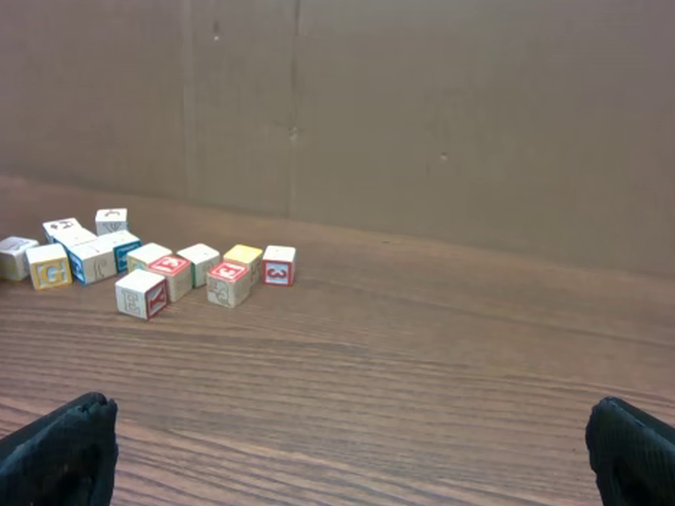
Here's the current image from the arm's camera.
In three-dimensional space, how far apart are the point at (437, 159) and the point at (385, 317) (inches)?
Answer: The distance is about 9.1 in.
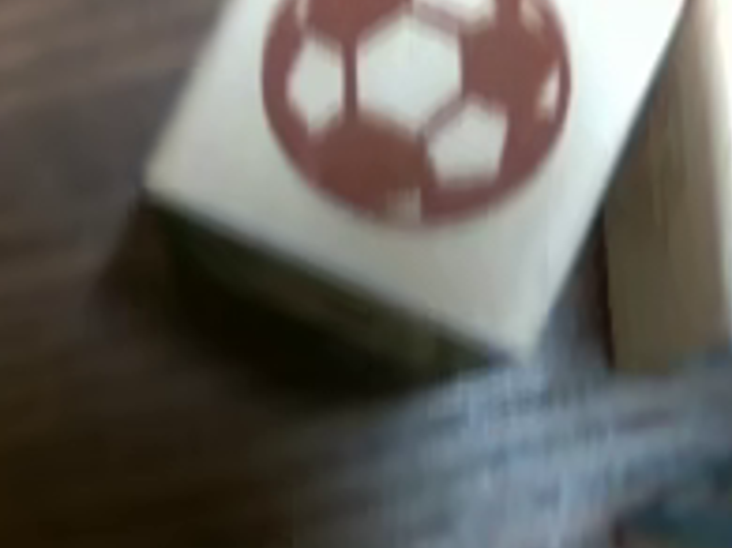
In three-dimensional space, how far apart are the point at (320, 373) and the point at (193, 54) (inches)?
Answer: The distance is about 1.3 in.
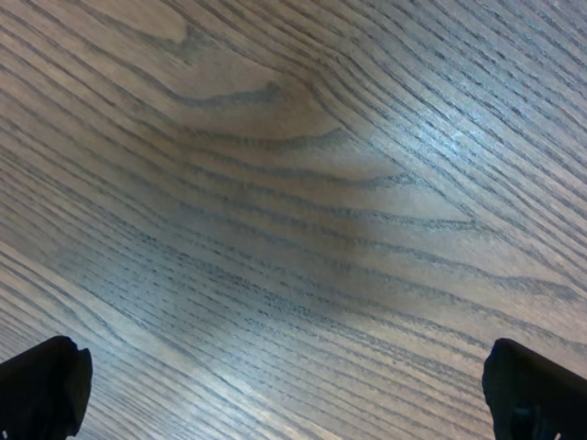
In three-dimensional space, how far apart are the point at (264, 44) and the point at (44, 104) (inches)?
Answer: The distance is about 3.6 in.
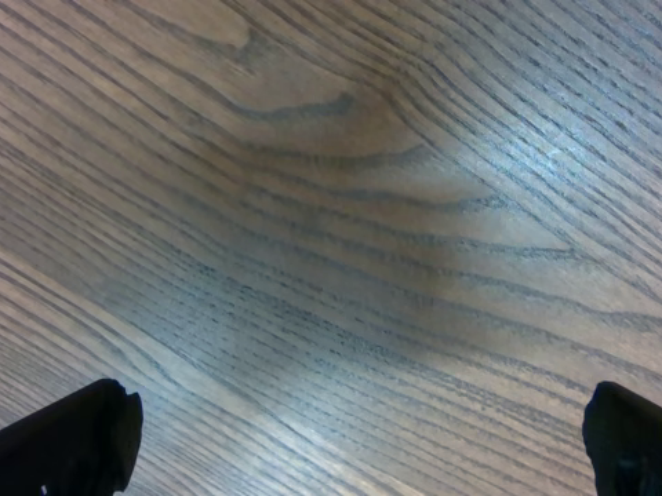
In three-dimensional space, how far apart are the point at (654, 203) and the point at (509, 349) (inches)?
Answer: The distance is about 2.8 in.
